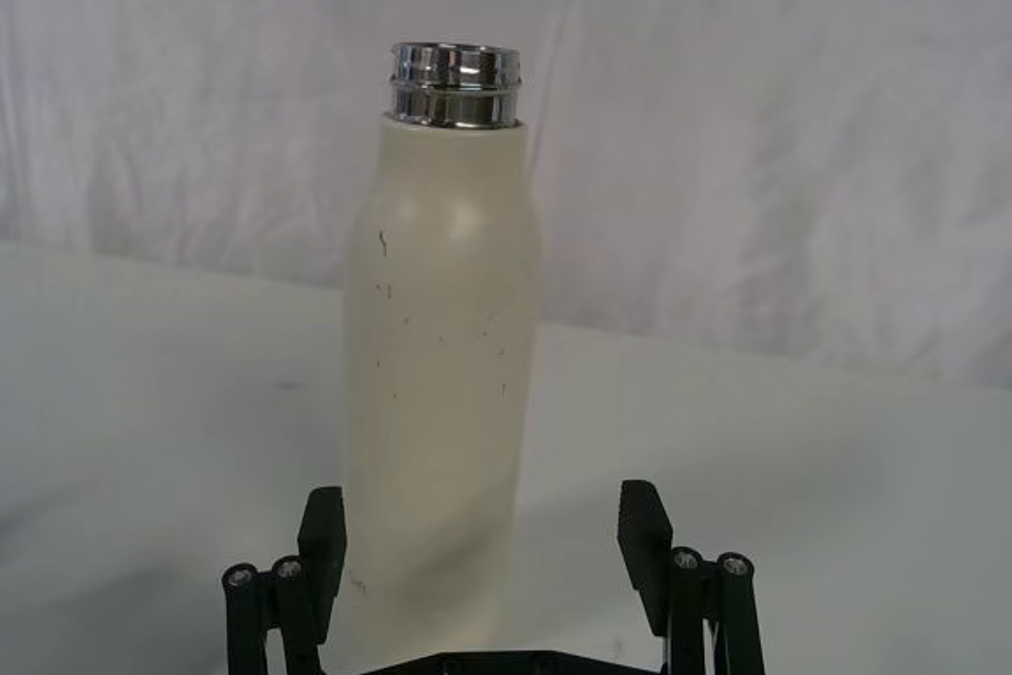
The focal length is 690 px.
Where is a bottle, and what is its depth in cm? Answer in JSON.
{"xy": [443, 252], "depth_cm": 19.7}
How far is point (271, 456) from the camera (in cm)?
38.4
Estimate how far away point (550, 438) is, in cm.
41.9
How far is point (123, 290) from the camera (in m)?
0.580
